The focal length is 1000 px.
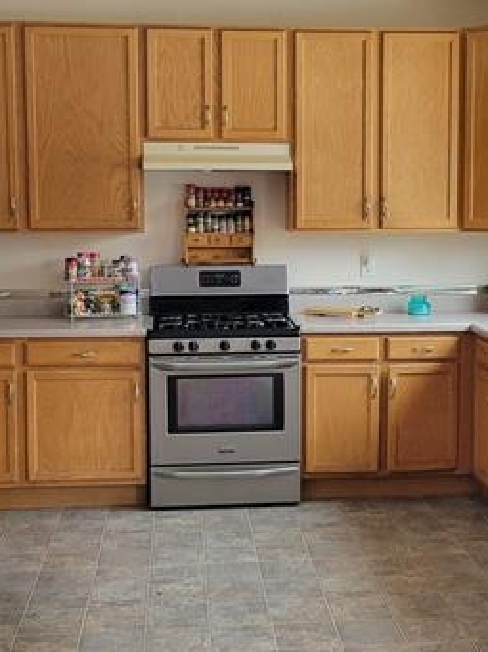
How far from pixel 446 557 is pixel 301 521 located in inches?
31.1

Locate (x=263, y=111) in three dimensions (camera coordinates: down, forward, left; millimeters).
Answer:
(-1104, 5100, -100)

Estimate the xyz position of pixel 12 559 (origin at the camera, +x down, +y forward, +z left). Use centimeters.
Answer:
(99, 431, 98)

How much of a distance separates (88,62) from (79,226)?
0.82 m

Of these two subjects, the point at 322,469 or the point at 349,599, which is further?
the point at 322,469

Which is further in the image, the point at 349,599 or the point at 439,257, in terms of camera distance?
the point at 439,257

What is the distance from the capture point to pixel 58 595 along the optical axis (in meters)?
3.90

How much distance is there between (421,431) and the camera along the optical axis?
502 cm

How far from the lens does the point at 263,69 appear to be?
5.08m

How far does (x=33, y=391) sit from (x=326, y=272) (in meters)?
1.73

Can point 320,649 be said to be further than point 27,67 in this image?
No

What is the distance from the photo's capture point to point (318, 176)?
5158 mm

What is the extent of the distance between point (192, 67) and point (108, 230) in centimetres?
94

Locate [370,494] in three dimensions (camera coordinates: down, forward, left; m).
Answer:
(0.87, 5.15, -0.66)

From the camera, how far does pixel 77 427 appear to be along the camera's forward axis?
489cm

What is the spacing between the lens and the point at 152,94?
504 centimetres

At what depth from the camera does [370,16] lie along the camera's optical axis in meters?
5.42

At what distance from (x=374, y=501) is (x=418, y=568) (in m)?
0.97

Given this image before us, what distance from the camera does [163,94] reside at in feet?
16.6

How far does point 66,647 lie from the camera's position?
136 inches

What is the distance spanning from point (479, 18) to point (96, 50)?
6.92ft
